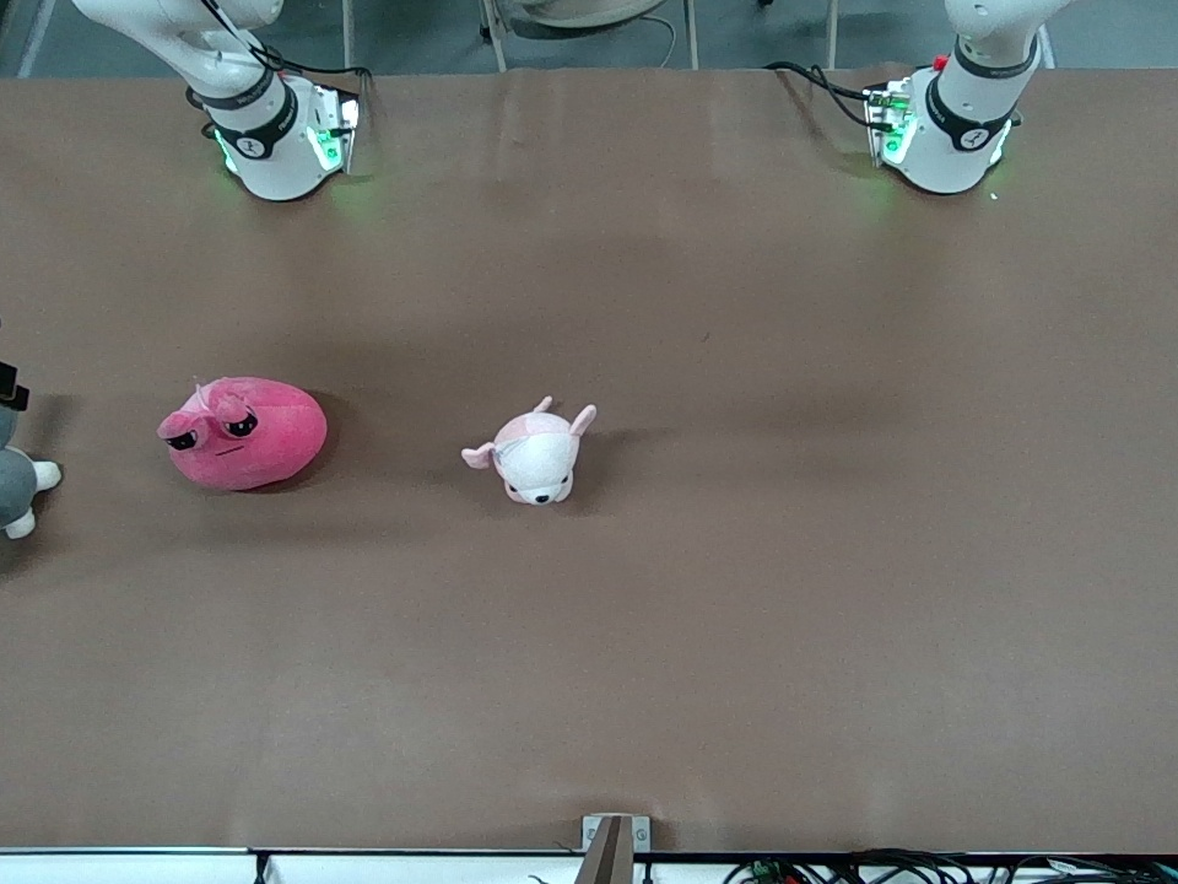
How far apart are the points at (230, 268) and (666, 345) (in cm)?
68.6
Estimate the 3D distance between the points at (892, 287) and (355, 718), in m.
0.966
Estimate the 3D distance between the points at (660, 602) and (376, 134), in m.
0.893
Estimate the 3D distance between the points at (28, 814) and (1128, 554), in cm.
142.4
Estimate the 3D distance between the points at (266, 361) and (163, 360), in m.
0.152
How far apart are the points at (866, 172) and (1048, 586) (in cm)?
68.6
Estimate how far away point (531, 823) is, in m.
0.969
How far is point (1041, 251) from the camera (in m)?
1.234
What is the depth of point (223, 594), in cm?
107.5
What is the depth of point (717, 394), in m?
1.163
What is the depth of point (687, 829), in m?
0.954
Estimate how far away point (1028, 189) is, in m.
1.277
